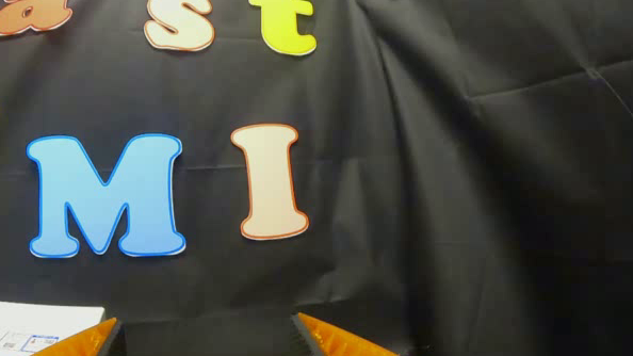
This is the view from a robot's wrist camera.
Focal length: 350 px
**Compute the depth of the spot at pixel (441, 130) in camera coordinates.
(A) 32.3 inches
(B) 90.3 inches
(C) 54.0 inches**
(A)

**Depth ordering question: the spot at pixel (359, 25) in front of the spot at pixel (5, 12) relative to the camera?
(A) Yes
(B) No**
(B)

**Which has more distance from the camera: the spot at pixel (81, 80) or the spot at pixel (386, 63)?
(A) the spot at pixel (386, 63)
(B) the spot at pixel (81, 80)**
(A)

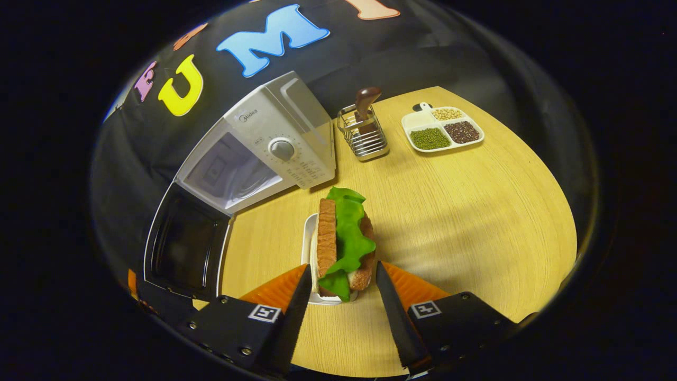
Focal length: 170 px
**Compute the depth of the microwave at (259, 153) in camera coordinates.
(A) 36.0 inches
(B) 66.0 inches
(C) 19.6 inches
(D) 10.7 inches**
(D)

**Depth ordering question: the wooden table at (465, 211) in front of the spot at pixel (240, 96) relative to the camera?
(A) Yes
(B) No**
(A)

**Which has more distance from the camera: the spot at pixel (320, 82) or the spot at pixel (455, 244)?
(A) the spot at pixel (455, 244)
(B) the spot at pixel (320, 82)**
(B)

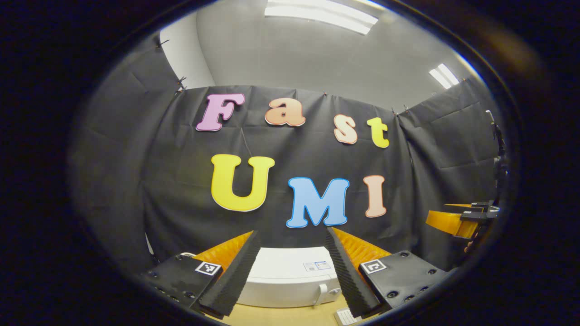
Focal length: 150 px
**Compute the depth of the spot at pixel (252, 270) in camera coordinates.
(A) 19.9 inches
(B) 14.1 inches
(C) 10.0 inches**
(B)

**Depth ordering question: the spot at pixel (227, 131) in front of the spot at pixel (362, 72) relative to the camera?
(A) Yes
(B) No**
(A)

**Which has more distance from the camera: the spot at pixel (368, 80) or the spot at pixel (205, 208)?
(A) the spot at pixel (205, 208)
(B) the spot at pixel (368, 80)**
(B)

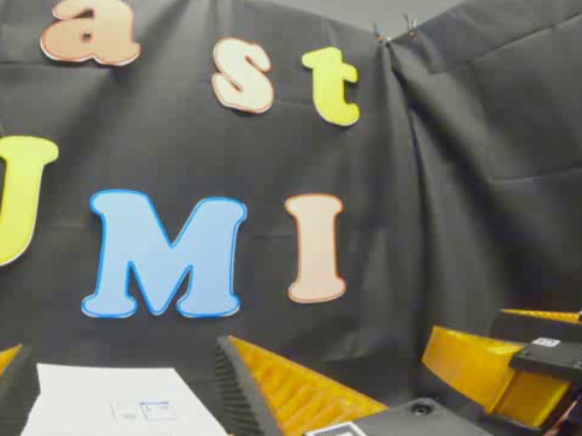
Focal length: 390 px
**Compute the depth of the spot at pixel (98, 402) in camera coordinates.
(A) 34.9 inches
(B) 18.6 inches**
(B)

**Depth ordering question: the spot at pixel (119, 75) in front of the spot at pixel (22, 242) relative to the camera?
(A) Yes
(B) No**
(B)

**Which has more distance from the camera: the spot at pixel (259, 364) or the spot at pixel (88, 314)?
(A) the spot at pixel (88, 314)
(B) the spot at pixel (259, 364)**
(A)

